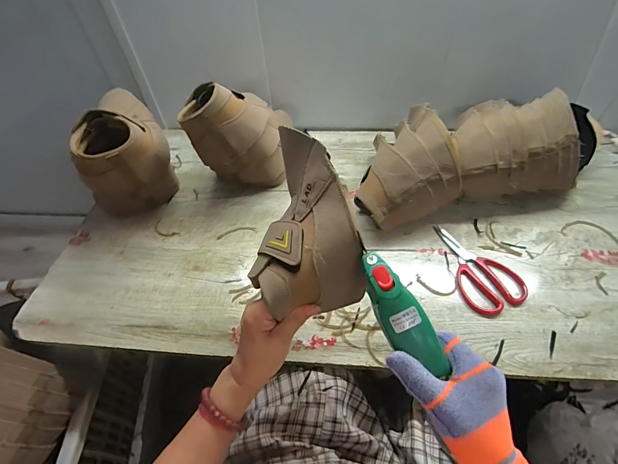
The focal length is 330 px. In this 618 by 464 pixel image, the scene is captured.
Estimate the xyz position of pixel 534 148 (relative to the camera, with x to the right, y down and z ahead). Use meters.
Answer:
(0.413, -0.153, 0.606)

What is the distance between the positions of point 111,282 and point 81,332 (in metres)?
0.10

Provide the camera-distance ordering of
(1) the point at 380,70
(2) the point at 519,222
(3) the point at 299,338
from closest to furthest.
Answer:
(3) the point at 299,338, (2) the point at 519,222, (1) the point at 380,70

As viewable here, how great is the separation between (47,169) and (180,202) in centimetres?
160.5

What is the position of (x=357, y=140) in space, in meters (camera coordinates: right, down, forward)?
(0.125, -0.237, 0.856)

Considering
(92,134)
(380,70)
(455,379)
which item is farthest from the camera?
(380,70)

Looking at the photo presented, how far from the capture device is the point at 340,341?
1.697 ft

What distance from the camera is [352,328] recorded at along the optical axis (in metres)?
0.53

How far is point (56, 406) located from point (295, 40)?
0.85 metres

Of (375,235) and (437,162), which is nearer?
(437,162)

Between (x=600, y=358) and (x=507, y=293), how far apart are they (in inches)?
5.69

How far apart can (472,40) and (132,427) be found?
1210mm

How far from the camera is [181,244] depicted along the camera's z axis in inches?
25.93

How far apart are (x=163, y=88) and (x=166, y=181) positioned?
0.31m

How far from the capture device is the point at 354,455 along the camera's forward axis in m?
0.49

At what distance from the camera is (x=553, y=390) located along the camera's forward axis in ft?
3.09

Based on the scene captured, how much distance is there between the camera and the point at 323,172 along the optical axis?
0.36 m

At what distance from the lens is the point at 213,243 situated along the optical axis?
0.66 m

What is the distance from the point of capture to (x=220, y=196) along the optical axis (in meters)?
0.75

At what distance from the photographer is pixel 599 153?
30.96 inches

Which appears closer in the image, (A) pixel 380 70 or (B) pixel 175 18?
(B) pixel 175 18

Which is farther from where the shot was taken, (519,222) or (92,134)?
(519,222)

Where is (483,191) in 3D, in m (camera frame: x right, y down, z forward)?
(0.341, -0.078, 0.646)
